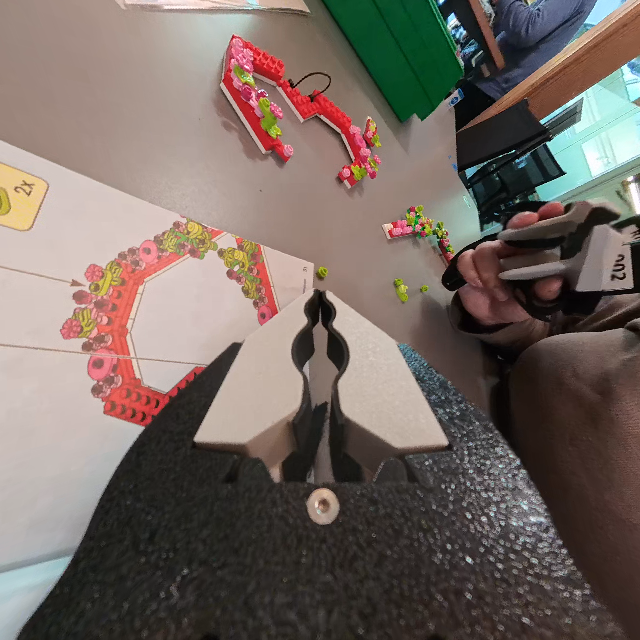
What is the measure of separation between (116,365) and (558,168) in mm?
2795

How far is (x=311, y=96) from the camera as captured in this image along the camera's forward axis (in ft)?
0.793

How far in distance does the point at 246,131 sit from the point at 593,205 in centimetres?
21.2

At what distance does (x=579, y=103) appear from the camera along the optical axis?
1.388 metres

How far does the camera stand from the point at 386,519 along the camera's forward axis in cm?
4.8

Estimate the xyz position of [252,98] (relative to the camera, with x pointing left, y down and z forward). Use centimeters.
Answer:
(4.3, -14.3, 17.4)

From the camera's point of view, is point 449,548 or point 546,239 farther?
point 546,239

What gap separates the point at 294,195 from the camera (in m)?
0.196

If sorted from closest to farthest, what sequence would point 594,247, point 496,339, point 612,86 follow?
point 594,247
point 496,339
point 612,86

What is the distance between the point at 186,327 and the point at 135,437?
4.3 cm

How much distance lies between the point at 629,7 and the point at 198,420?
2119 millimetres

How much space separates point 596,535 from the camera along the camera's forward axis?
8.29 inches

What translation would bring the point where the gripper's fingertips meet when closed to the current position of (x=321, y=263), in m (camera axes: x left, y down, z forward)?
(-0.001, -0.025, 0.041)

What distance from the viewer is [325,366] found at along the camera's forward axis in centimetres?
16.4

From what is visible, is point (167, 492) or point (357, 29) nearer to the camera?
point (167, 492)

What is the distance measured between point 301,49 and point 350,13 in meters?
0.188

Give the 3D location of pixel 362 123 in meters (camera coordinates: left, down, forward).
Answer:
(-0.053, -0.247, 0.338)

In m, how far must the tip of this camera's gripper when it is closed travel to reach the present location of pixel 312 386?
0.053

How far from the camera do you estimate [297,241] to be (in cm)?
18.3

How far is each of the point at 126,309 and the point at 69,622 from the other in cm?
8.5

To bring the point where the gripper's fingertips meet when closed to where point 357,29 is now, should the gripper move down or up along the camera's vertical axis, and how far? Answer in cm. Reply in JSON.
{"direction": "up", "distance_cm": 40.7}

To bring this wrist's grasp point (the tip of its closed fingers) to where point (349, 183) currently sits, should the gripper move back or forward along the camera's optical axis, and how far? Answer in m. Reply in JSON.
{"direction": "forward", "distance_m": 0.102}

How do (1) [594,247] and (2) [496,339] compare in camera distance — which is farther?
(2) [496,339]

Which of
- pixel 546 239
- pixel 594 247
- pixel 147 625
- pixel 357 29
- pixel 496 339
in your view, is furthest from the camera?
pixel 357 29

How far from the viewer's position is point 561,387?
275mm

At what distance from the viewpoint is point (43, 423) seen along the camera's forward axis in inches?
2.92

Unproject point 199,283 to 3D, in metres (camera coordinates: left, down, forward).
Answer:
(0.055, -0.017, 0.123)
